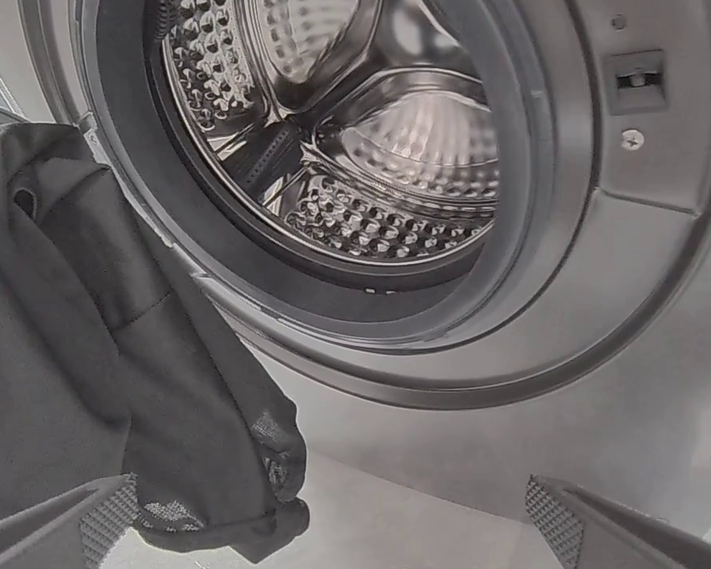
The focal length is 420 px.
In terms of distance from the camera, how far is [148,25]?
259mm

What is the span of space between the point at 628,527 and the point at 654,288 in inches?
5.32

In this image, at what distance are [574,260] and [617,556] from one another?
0.144 m

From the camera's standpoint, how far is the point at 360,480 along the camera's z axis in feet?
1.814

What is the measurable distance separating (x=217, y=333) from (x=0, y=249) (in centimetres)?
11.4

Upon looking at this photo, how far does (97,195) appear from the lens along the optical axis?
0.166 meters

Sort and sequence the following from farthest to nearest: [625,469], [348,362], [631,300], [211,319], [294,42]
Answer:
[294,42]
[348,362]
[625,469]
[211,319]
[631,300]

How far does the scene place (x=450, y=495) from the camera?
0.467 m

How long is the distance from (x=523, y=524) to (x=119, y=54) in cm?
60.5

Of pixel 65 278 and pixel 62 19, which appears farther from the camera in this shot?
pixel 62 19

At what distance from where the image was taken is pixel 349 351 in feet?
1.150

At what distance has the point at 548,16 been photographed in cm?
12.0

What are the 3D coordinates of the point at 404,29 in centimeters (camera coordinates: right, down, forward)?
(5.6, -27.1, 40.0)

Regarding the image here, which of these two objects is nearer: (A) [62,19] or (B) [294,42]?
(A) [62,19]

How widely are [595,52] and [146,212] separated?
0.361 m

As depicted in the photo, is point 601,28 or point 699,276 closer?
point 601,28

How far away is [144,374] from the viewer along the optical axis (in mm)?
189

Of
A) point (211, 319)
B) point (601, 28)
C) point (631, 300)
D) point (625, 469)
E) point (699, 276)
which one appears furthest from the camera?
point (625, 469)

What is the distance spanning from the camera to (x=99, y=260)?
173mm

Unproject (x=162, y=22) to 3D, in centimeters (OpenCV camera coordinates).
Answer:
(-14.2, -19.7, 25.9)

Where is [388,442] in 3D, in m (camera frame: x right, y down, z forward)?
(0.037, 0.169, 0.432)

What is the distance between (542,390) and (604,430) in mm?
56

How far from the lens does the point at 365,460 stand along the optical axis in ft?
1.702
